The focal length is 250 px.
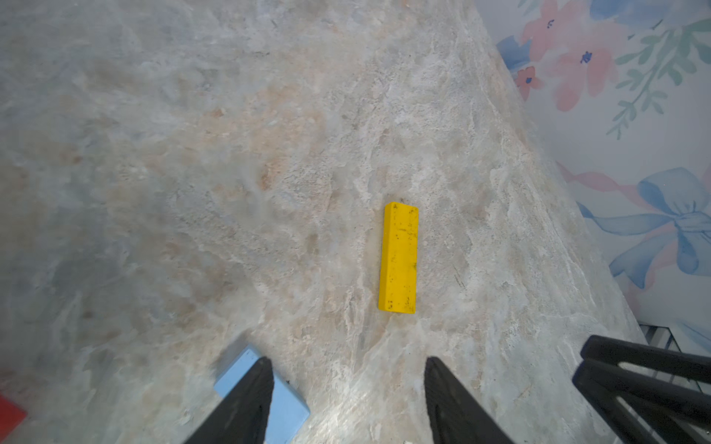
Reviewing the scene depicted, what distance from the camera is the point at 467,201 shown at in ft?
0.927

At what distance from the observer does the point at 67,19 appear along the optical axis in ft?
0.572

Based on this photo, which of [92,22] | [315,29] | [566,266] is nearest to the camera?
[92,22]

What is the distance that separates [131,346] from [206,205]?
0.309 ft

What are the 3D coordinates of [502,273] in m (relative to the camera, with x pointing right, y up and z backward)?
(0.171, -0.050, -0.281)

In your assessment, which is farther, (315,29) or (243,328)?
(315,29)

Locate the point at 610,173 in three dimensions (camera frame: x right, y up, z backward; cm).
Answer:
(38.2, 7.3, -36.5)

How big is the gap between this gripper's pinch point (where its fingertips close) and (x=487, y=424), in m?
0.048

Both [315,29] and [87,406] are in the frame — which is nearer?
[87,406]

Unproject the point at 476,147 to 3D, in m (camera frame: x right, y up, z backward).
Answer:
(0.154, 0.091, -0.305)

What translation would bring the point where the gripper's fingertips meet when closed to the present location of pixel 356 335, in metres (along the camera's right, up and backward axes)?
(0.005, -0.035, -0.112)

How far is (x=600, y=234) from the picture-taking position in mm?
398

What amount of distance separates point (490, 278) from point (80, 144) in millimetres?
364

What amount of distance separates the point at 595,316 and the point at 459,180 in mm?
258

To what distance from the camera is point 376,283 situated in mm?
223

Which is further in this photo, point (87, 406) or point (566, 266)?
point (566, 266)

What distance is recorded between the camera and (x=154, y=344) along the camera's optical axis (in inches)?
6.24

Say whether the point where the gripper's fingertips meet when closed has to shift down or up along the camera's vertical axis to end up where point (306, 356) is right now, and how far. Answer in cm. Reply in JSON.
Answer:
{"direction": "down", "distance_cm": 4.3}

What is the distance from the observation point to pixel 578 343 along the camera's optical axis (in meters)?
0.303

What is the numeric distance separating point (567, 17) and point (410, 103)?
0.887 feet

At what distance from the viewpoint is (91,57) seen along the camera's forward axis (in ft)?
0.576

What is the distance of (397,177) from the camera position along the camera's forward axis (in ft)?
0.830

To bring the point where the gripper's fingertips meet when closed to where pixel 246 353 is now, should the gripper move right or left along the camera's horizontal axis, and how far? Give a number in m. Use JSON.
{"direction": "left", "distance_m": 0.069}

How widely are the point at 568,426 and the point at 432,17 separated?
48.0 cm

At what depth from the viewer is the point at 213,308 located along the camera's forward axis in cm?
17.4

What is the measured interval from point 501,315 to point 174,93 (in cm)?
36.0

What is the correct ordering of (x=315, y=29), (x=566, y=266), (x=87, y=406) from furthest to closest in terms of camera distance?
(x=566, y=266) > (x=315, y=29) > (x=87, y=406)
